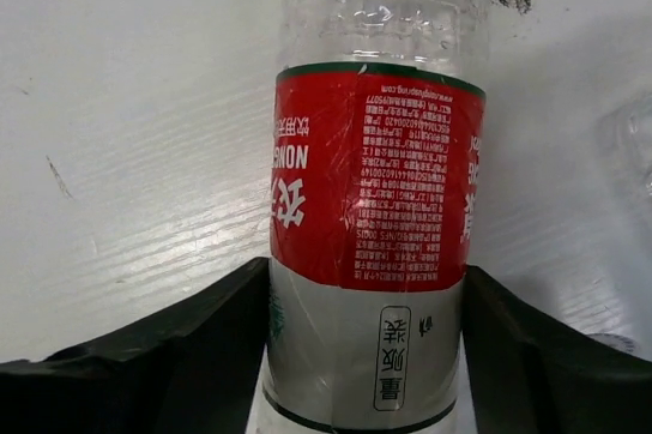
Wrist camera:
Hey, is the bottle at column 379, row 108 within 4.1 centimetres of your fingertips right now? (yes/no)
no
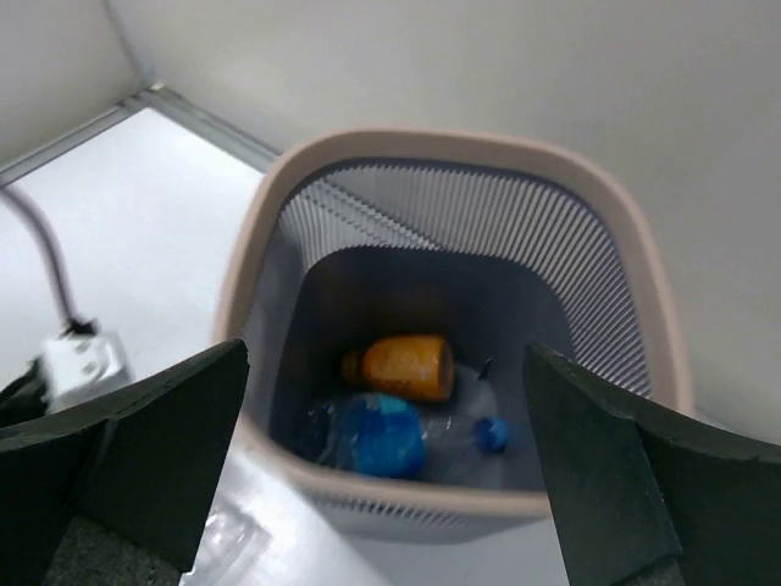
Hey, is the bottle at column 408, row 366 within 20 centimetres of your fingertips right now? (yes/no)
no
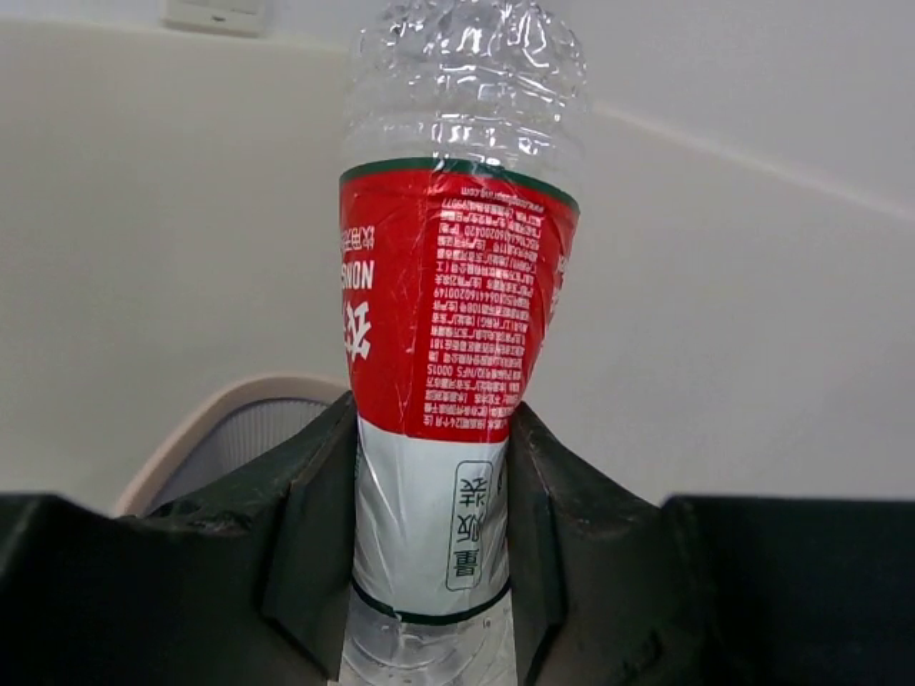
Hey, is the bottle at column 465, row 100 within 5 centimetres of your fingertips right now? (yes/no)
no
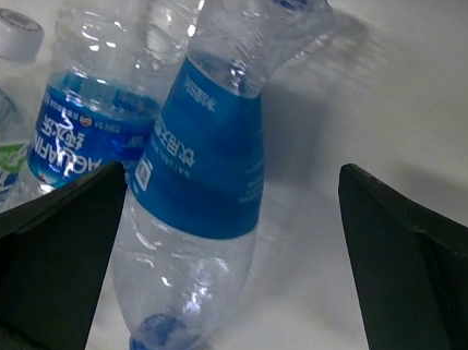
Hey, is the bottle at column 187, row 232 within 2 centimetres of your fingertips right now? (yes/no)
no
